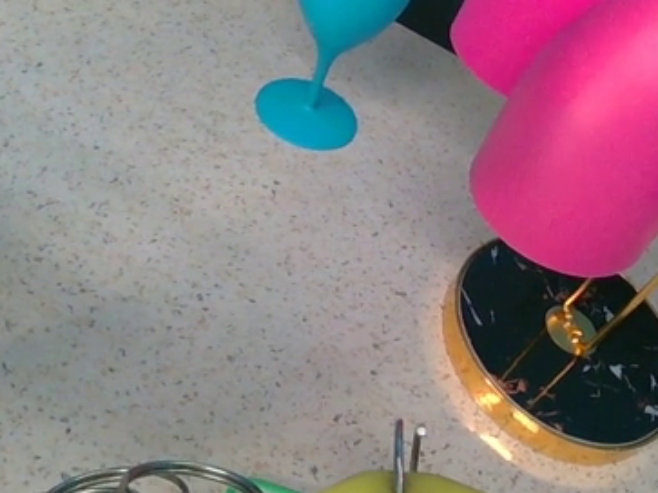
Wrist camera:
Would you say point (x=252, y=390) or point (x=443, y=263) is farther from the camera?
point (x=443, y=263)
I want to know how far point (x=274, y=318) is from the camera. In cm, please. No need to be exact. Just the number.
40
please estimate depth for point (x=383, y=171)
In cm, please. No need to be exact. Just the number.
50
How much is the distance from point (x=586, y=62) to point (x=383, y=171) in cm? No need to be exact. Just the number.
27
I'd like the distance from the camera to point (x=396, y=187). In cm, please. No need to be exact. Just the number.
49
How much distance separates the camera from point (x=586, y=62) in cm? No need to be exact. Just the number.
23
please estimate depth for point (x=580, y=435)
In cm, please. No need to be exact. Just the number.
37
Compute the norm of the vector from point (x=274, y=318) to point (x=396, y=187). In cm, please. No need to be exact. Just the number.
15
